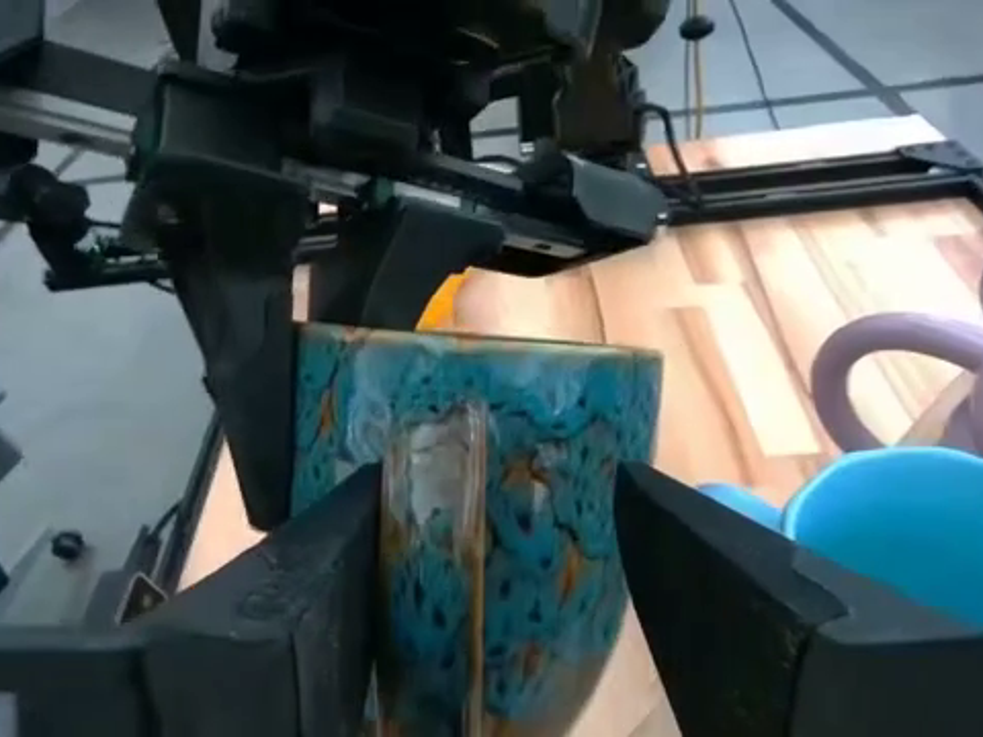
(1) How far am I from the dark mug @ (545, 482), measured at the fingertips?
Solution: About 0.008 m.
